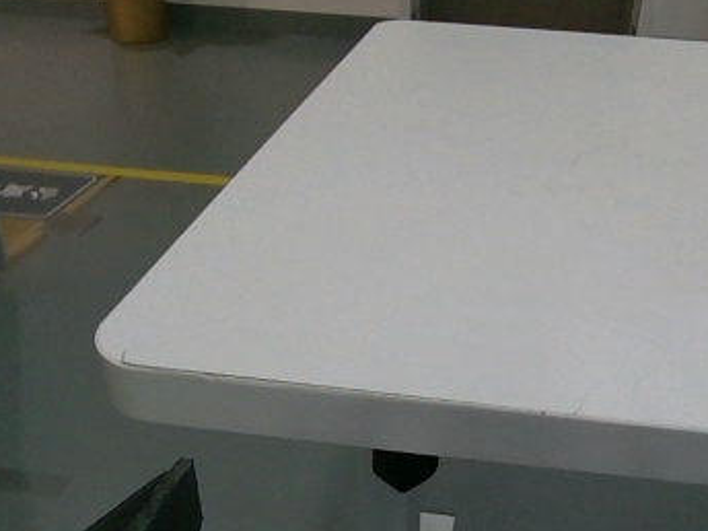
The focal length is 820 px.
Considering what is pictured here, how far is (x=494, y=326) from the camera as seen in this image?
1.122 ft

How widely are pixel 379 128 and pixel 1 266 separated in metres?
1.66

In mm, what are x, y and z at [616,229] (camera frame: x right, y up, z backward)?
(140, 19, -430)

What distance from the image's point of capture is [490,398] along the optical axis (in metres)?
0.29

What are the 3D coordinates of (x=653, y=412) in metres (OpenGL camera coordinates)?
(0.109, -0.053, -0.286)

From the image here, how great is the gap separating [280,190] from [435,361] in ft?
0.61

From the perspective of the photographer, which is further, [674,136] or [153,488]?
[674,136]

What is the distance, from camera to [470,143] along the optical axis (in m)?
0.55

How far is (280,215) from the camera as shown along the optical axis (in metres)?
0.44

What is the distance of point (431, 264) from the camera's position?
39.2cm

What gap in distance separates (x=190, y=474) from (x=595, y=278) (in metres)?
0.31

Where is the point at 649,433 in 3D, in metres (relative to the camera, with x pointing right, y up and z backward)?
(0.106, -0.060, -0.281)

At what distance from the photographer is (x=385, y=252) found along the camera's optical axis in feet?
1.33

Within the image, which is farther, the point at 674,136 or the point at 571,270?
the point at 674,136

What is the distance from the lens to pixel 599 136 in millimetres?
562

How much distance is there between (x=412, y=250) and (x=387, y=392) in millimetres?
122

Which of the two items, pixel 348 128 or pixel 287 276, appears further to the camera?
pixel 348 128

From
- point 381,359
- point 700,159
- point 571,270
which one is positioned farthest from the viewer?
point 700,159

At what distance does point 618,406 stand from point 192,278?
0.638 ft

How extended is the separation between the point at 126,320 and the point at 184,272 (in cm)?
4.5

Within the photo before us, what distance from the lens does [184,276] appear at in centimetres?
38.0

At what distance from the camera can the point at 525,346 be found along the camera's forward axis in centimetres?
32.7

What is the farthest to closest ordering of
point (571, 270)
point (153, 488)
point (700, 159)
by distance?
point (700, 159), point (571, 270), point (153, 488)
